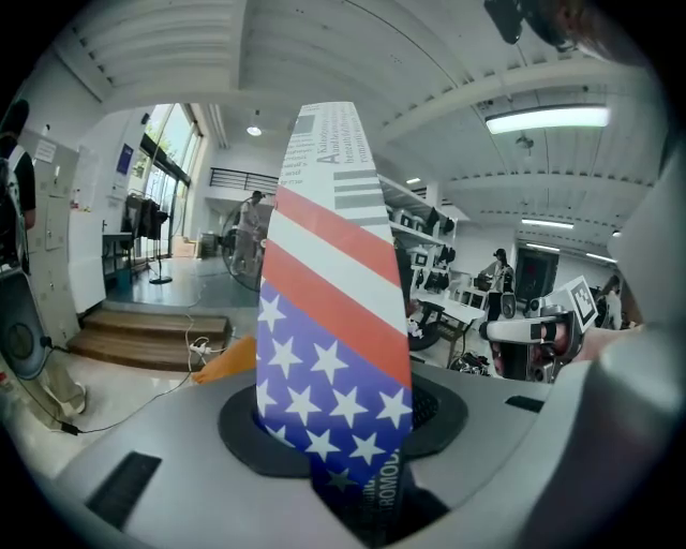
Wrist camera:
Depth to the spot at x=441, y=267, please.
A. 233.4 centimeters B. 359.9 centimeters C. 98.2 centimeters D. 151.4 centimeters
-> A. 233.4 centimeters
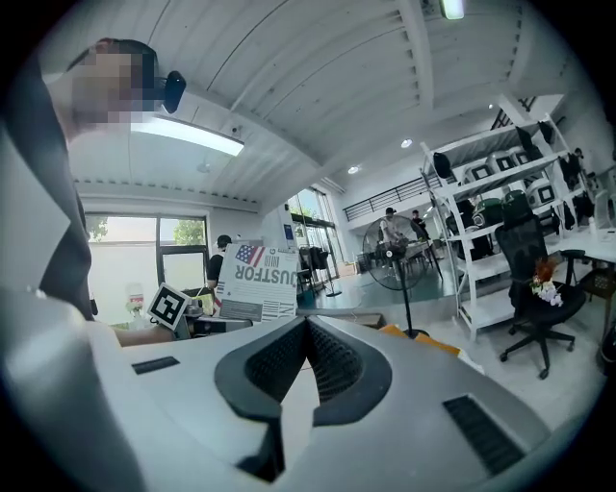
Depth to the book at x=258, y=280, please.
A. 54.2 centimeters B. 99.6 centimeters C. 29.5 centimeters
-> C. 29.5 centimeters
